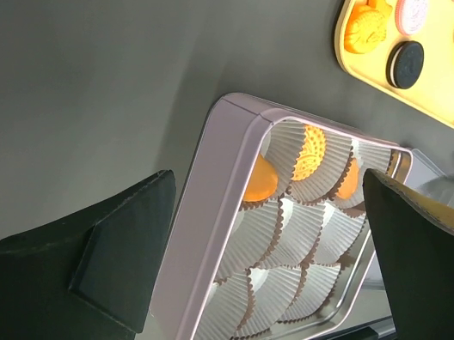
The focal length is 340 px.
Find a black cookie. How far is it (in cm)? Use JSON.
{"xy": [405, 61], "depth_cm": 31.9}
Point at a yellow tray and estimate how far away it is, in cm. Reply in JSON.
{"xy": [447, 95], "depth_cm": 41.7}
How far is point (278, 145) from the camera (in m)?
0.235
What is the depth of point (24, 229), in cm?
17.9
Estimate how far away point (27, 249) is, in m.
0.063
